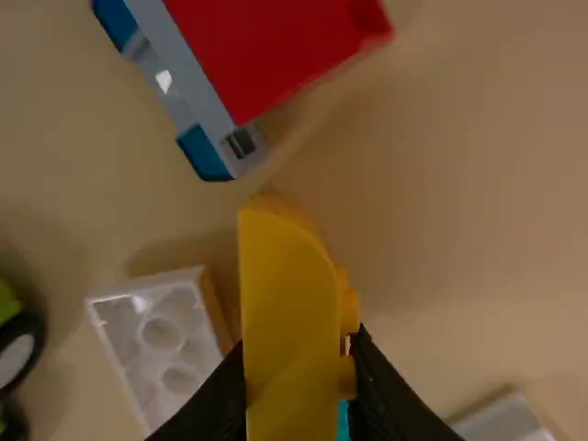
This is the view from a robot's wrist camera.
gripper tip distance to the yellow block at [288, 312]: 0.032 m
